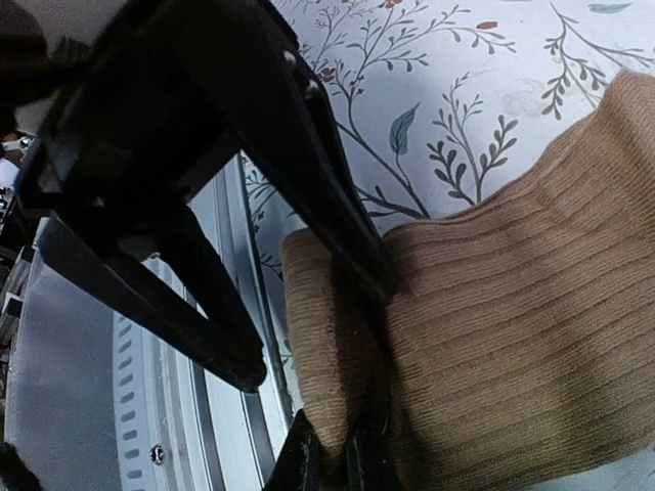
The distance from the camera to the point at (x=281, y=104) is 6 cm.
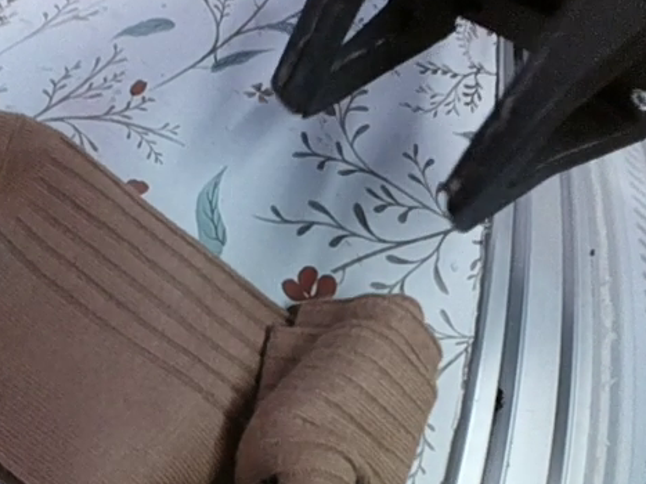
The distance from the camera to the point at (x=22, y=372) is 8 cm.
